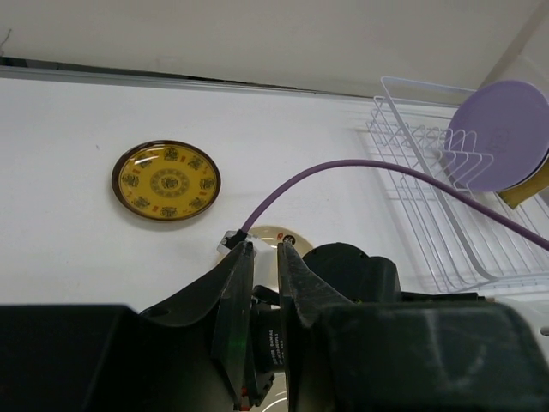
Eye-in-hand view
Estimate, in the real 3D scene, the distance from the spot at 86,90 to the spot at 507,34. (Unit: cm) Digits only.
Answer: 88.9
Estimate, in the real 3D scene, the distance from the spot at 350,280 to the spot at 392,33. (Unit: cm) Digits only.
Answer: 64.5
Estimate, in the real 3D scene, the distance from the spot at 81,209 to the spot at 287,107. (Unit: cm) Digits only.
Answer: 41.5
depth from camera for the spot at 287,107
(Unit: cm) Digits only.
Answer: 66.6
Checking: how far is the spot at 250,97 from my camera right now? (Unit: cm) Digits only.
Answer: 65.3
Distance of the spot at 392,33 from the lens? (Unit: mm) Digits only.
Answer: 684
